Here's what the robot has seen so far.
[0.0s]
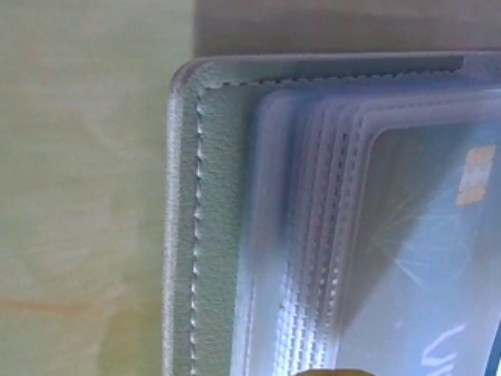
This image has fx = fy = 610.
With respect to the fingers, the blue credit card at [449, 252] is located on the right.
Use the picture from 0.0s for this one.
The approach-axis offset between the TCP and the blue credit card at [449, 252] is 3.0cm.
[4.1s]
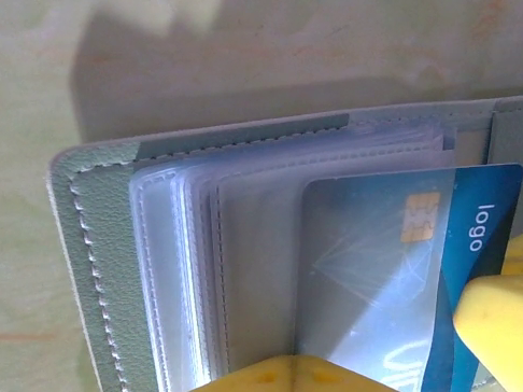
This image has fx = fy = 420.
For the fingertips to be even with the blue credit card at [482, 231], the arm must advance 1.6cm.
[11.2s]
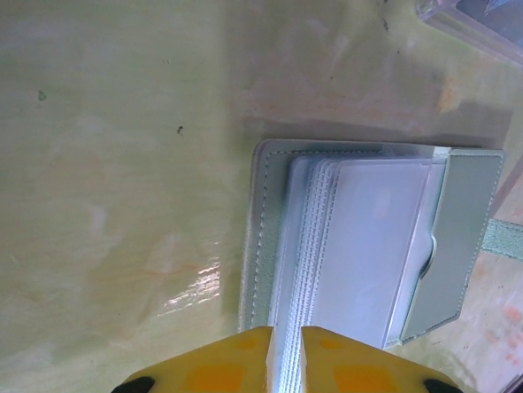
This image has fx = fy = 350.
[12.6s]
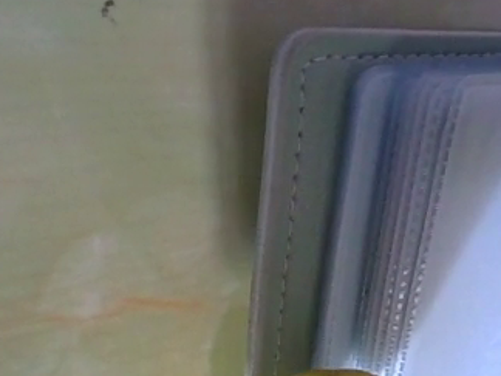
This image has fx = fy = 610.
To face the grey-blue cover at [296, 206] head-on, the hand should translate 0.5cm to the left and 2.8cm up.
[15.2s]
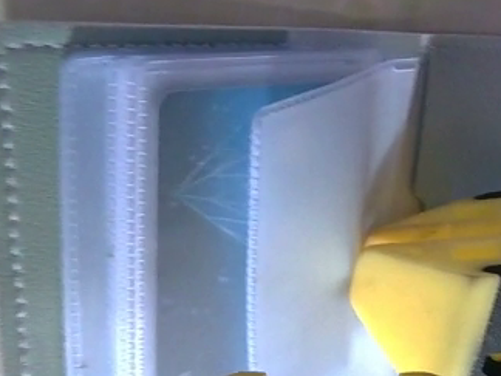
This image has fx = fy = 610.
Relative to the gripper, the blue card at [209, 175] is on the left.
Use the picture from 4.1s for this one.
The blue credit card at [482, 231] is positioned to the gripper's right.
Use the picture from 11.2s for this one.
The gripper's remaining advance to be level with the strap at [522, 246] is 9.9cm.
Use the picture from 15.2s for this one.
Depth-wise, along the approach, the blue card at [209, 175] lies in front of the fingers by 2.7cm.
